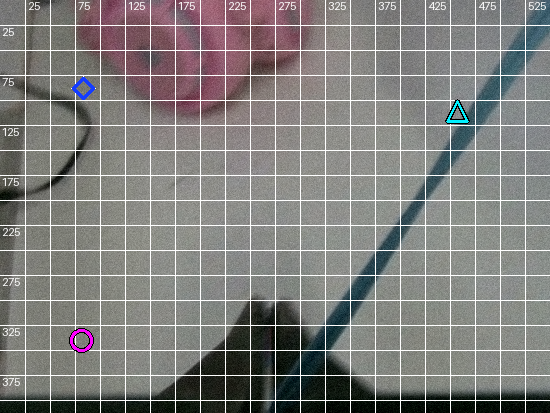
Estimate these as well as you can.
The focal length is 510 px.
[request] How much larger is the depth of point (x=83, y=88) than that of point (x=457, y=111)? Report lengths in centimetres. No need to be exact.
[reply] I'd say 7 cm.
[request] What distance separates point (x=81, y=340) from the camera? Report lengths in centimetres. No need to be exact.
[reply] The camera is 29 cm from point (x=81, y=340).
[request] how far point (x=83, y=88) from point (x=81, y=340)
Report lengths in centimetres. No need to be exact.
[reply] It's about 22 cm.
